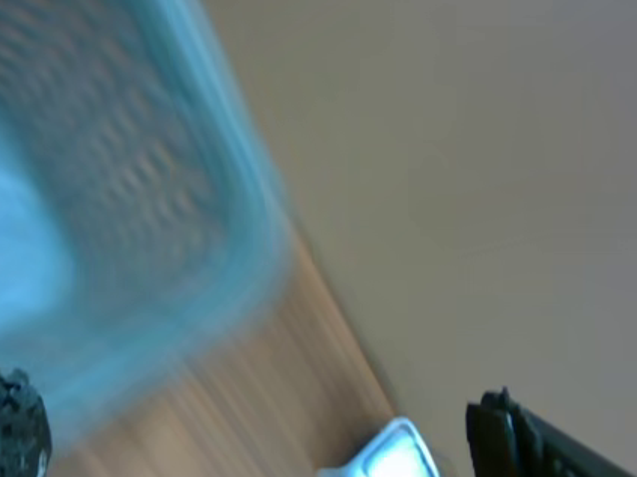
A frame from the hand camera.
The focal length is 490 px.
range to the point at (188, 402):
519 millimeters
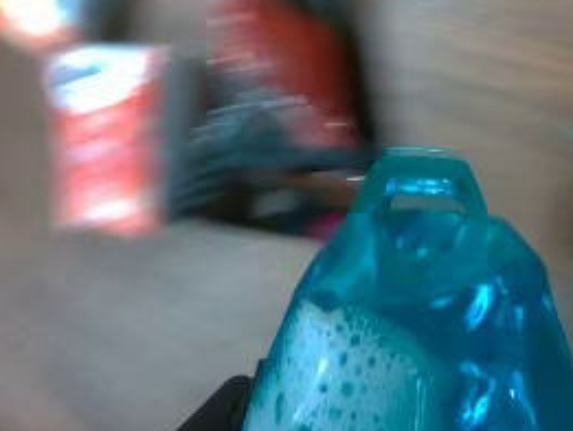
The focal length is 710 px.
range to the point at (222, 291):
309 millimeters
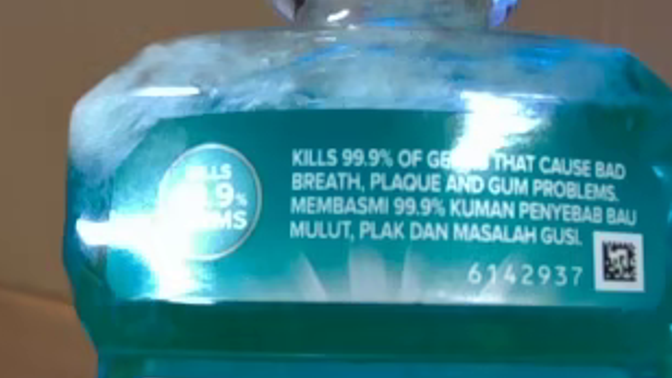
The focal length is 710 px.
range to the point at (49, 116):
459 millimeters
